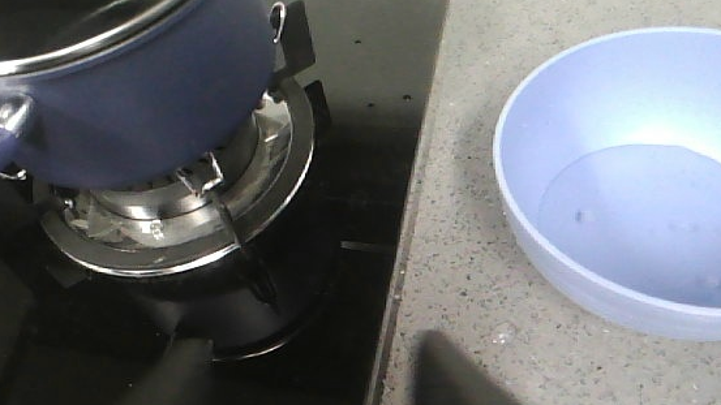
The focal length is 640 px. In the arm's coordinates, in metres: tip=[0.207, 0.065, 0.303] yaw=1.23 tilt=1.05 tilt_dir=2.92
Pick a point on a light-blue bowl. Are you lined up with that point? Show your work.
Light-blue bowl: pixel (622, 176)
Spot straight below the gripper: below the image
Gap right in the image ≈ 0.129 m
Gap up in the image ≈ 0.167 m
Image right, in the arm's axes = (cos(yaw), sin(yaw)) = (cos(1.23), sin(1.23)) = (0.334, 0.942)
Image up, in the arm's axes = (-sin(yaw), cos(yaw)) = (-0.942, 0.334)
Move = gap right × image right + gap up × image up = 0.129 × (0.334, 0.942) + 0.167 × (-0.942, 0.334) = (-0.114, 0.177) m
Target = tip + move = (0.207, 0.065) + (-0.114, 0.177) = (0.093, 0.242) m
Length of the move = √((-0.114)² + 0.177²) = 0.211 m
Lined up (within 0.02 m)? 0.211 ≥ 0.02, so no
